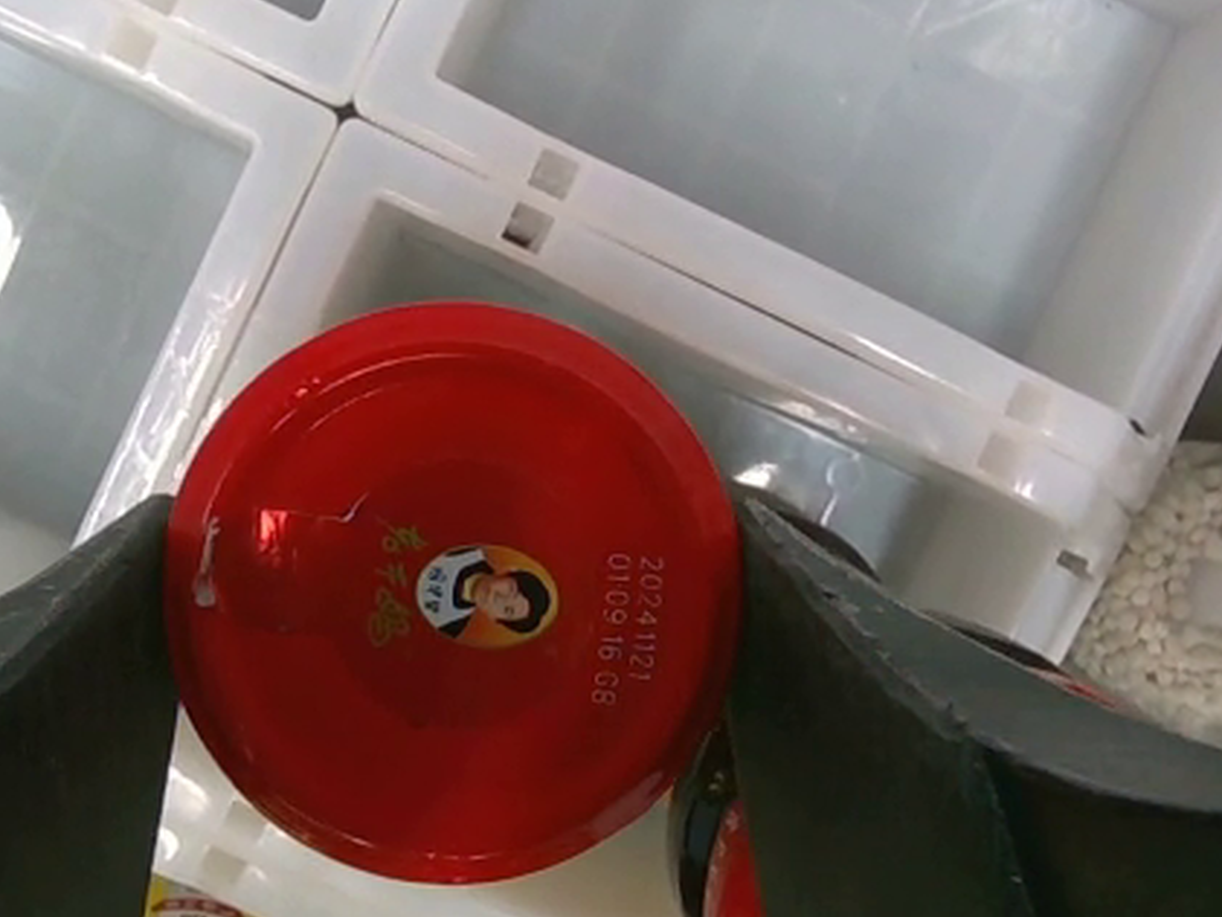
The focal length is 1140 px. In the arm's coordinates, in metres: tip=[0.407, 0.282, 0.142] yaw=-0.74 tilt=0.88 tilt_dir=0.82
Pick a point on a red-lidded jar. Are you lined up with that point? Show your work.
Red-lidded jar: at (451, 561)
Spot straight below the gripper: (459, 523)
Error right in the picture ≈ 0.000 m
Error up in the picture ≈ -0.001 m
Picture right, in the arm's axes = (cos(yaw), sin(yaw)) = (cos(-0.74), sin(-0.74)) = (0.738, -0.674)
Picture up, in the arm's axes = (-sin(yaw), cos(yaw)) = (0.674, 0.738)
Move = error right × picture right + error up × picture up = 0.000 × (0.738, -0.674) + (-0.001) × (0.674, 0.738) = (-0.001, -0.001) m
Goal = tip + move = (0.407, 0.282) + (-0.001, -0.001) = (0.406, 0.281) m
Length of the move = √((-0.001)² + (-0.001)²) = 0.001 m
Lined up (within 0.02 m)? 0.001 < 0.02, so yes
